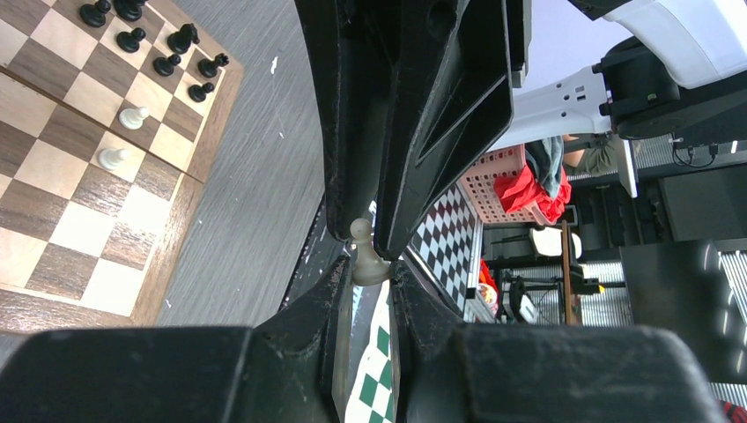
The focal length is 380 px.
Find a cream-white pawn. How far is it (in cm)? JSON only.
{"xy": [363, 257], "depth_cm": 13.9}
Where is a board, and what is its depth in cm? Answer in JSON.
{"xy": [53, 220], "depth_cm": 24.2}
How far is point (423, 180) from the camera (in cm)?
13.9
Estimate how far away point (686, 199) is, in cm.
348.3
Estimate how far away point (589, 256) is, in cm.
354.9
